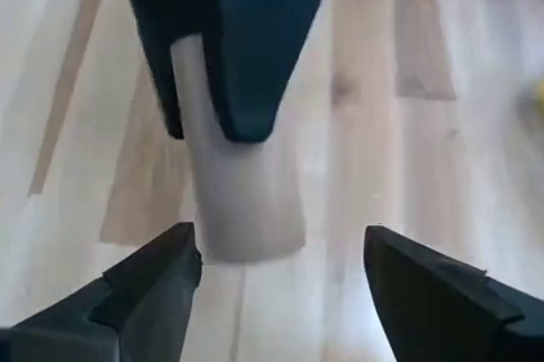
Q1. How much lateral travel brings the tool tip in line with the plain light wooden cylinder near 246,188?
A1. 0.4 inches left or so.

